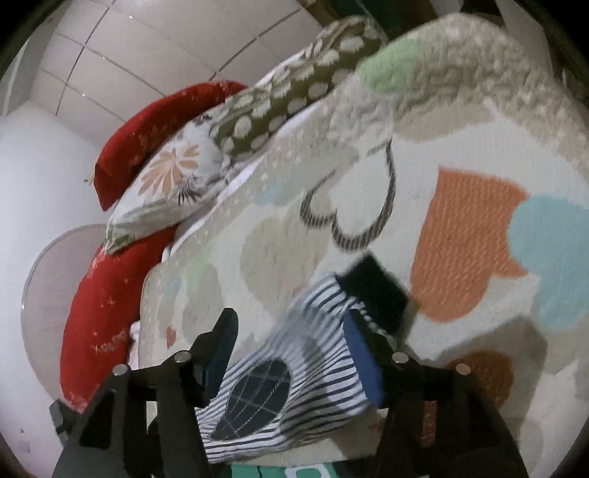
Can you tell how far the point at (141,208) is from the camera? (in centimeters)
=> around 44.5 centimeters
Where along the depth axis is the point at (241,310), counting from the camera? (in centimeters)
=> around 24.7 centimeters
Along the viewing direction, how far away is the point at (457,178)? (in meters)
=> around 0.131 meters
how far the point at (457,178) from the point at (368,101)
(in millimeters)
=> around 137 millimeters
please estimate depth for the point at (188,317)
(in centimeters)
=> around 32.5 centimeters
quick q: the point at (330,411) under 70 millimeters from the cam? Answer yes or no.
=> no
